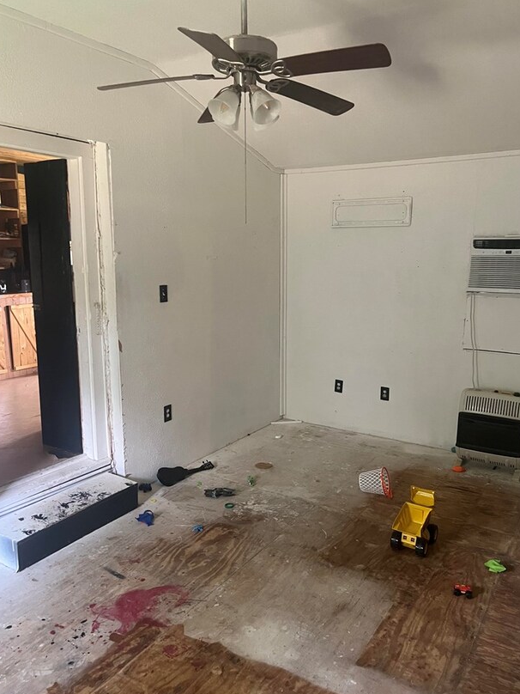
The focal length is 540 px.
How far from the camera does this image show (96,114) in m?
2.94

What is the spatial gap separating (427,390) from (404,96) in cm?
212

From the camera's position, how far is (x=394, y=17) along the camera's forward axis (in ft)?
7.78

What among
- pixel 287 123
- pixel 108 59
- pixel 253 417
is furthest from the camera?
pixel 253 417

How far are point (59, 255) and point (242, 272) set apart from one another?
1415 millimetres

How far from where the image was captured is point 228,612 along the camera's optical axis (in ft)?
7.33

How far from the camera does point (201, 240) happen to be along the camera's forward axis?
370 cm

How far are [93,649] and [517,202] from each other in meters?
3.60

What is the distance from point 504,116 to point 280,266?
2026 millimetres

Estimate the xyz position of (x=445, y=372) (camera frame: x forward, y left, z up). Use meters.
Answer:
(4.08, -1.41, -0.19)

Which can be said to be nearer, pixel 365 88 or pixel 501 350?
pixel 365 88

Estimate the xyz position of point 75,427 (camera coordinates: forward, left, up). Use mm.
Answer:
(3370, 1156, -502)

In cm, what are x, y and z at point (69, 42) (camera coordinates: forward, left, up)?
(273, 96, 153)

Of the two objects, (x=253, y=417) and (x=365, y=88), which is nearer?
(x=365, y=88)

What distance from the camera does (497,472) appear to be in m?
3.68

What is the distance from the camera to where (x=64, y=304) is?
3266mm

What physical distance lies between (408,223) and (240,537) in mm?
2601

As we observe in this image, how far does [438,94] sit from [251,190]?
1.58m

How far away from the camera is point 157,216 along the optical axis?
3348 mm

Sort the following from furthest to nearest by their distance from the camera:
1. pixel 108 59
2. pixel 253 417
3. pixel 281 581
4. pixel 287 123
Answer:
1. pixel 253 417
2. pixel 287 123
3. pixel 108 59
4. pixel 281 581

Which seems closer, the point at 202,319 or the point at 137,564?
the point at 137,564

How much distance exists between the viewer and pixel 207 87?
10.7 ft

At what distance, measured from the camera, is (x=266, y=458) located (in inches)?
155
